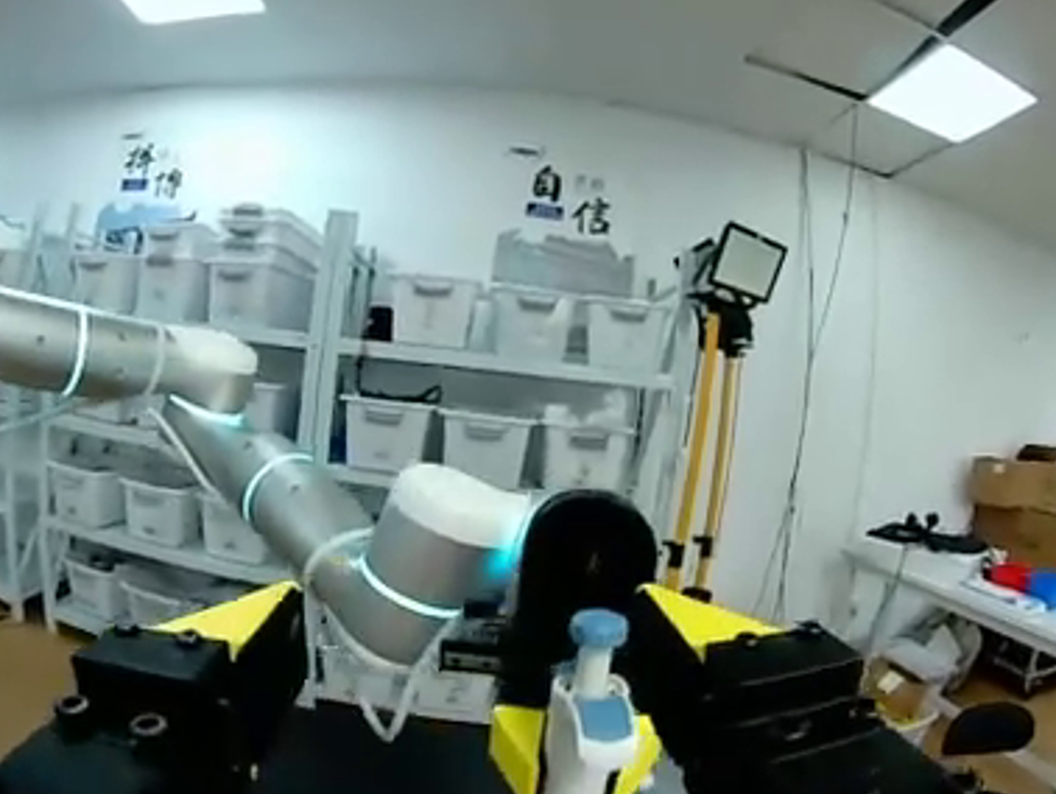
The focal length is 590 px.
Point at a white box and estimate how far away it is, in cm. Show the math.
Location: (389, 429)
Edges: (349, 430), (426, 441)
Size in pixels = sqrt((426 - 349)**2 + (441 - 430)**2) = 78 px
Actual size ~ 24.8 cm
Depth = focal length * actual size / size in pixels = 590 * 24.8 / 78 = 187.6 cm
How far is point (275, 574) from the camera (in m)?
1.91
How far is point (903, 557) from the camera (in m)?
1.76
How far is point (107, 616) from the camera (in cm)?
193.8
